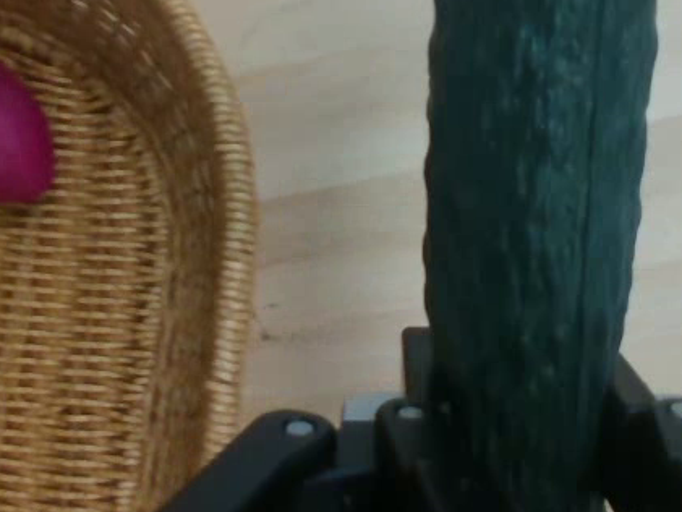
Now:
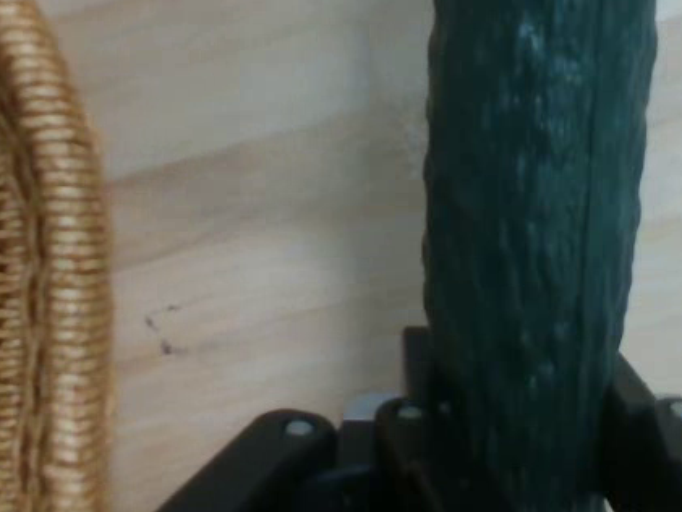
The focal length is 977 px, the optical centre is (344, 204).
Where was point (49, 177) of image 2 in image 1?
[231, 183]
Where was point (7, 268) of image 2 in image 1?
[154, 263]
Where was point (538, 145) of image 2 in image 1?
moved
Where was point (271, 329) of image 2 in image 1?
[347, 327]
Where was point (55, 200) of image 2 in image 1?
[234, 199]
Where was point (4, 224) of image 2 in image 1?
[155, 230]
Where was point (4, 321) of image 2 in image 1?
[147, 303]
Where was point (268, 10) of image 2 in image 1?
[365, 89]
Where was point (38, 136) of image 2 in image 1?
[226, 155]
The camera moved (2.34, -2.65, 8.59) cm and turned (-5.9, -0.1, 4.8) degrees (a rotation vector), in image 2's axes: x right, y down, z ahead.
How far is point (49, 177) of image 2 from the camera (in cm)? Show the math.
Same point in image 1: (231, 183)
Lens distortion: small
Without the rotation = (231, 183) rotated by (5.9, 0.1, -4.8) degrees = (226, 91)
Parallax in x = 226 - 49 = 177 px
Pixels from centre = 226 - 344 = -118 px
Depth = (focal length × move right - pixels from centre × move ahead) / parallax = (977 × 2.34 - (-118) × 8.59) / 177 = (2286.18 - (-1013.62)) / 177 = 3299.8 / 177 = 18.6 cm
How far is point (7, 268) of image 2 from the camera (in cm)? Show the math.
Same point in image 1: (154, 263)
Lens distortion: small
Without the rotation = (154, 263) rotated by (5.9, 0.1, -4.8) degrees = (157, 178)
Parallax in x = 157 - 7 = 150 px
Pixels from centre = 157 - 344 = -187 px
Depth = (focal length × move right - pixels from centre × move ahead) / parallax = (977 × 2.34 - (-187) × 8.59) / 150 = (2286.18 - (-1606.33)) / 150 = 3892.51 / 150 = 26.0 cm
